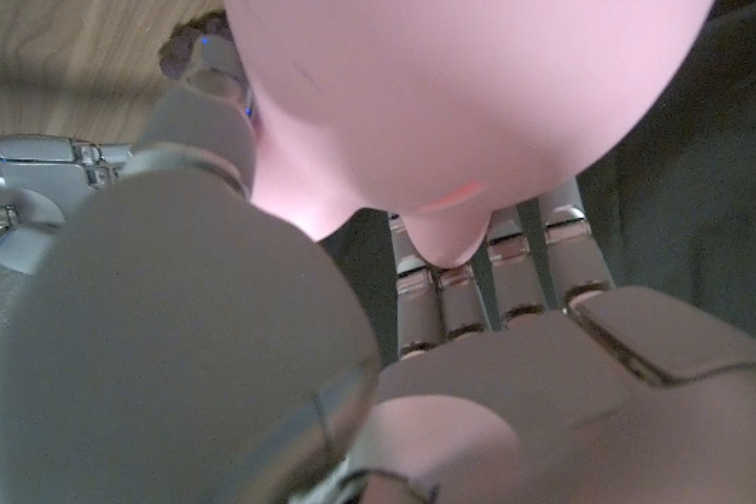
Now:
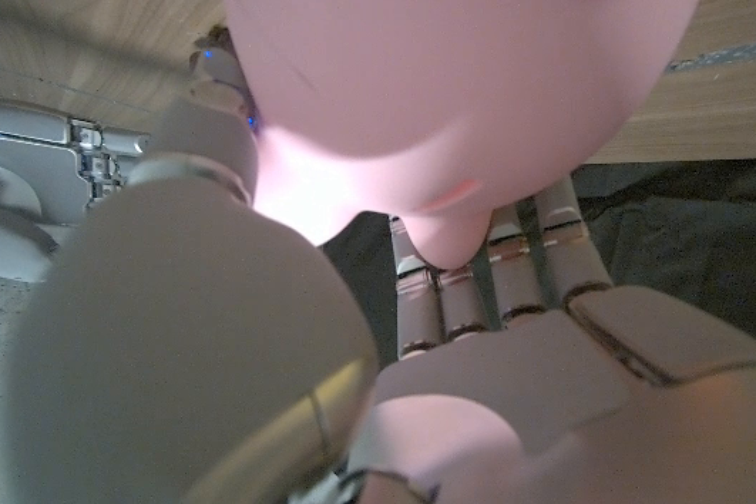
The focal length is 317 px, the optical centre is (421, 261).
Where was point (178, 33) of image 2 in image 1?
[145, 44]
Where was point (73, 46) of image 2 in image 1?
[50, 94]
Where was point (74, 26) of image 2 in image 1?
[55, 67]
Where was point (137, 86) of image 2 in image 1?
[105, 127]
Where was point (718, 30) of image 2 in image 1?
out of view
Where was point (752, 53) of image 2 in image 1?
out of view
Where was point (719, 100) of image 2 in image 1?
out of view
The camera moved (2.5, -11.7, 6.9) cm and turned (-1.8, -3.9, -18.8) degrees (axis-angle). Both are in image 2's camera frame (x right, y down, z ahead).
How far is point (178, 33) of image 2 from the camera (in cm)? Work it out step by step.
In image 1: (145, 44)
Lens distortion: small, but non-square pixels can throw off triangulation
Estimated depth ≈ 26.4 cm
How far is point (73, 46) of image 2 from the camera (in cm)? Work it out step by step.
In image 1: (50, 94)
Lens distortion: small, but non-square pixels can throw off triangulation
Estimated depth ≈ 31.5 cm
